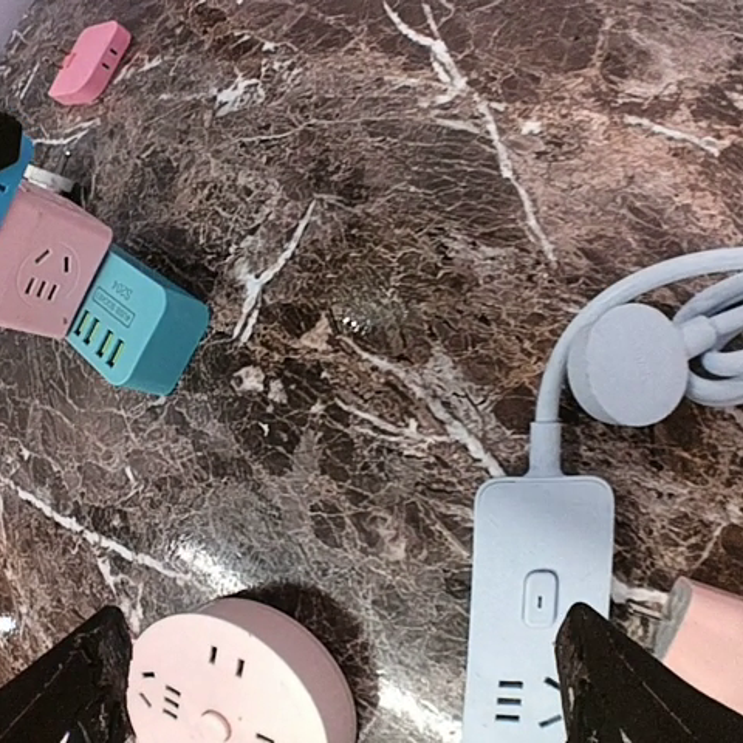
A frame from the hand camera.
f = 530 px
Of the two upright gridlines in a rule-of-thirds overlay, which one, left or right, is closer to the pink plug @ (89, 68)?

Left

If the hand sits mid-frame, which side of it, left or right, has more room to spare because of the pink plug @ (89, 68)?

Right

